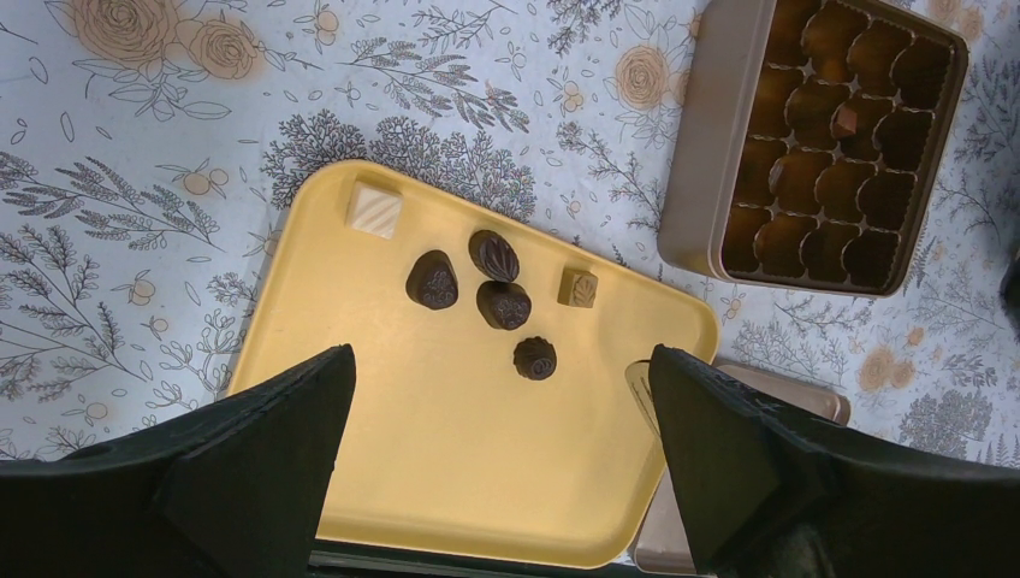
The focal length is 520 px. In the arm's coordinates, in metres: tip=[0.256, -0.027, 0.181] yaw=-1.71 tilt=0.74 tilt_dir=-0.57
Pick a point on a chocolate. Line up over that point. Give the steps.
Chocolate: pixel (430, 279)
Where the gripper would land: (405, 270)
Offset right in the picture ≈ 0.013 m
Offset up in the picture ≈ -0.004 m
Picture right, in the arm's axes = (cos(yaw), sin(yaw)) = (cos(-1.71), sin(-1.71)) = (-0.139, -0.990)
Picture up, in the arm's axes = (-sin(yaw), cos(yaw)) = (0.990, -0.139)
Move = offset right × picture right + offset up × picture up = 0.013 × (-0.139, -0.990) + (-0.004) × (0.990, -0.139) = (-0.006, -0.012) m
Target = tip + move = (0.256, -0.027) + (-0.006, -0.012) = (0.250, -0.039) m
Length of the move = √((-0.006)² + (-0.012)²) = 0.013 m
Lined up to begin with (within 0.02 m)? 0.013 < 0.02, so yes
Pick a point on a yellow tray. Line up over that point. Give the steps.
Yellow tray: pixel (500, 466)
Where the gripper would land: (405, 270)
Offset right in the picture ≈ 0.061 m
Offset up in the picture ≈ -0.141 m
Picture right, in the arm's axes = (cos(yaw), sin(yaw)) = (cos(-1.71), sin(-1.71)) = (-0.139, -0.990)
Picture up, in the arm's axes = (-sin(yaw), cos(yaw)) = (0.990, -0.139)
Move = offset right × picture right + offset up × picture up = 0.061 × (-0.139, -0.990) + (-0.141) × (0.990, -0.139) = (-0.148, -0.041) m
Target = tip + move = (0.256, -0.027) + (-0.148, -0.041) = (0.108, -0.068) m
Length of the move = √((-0.148)² + (-0.041)²) = 0.154 m
Lined up to begin with (within 0.02 m)? 0.154 ≥ 0.02, so no
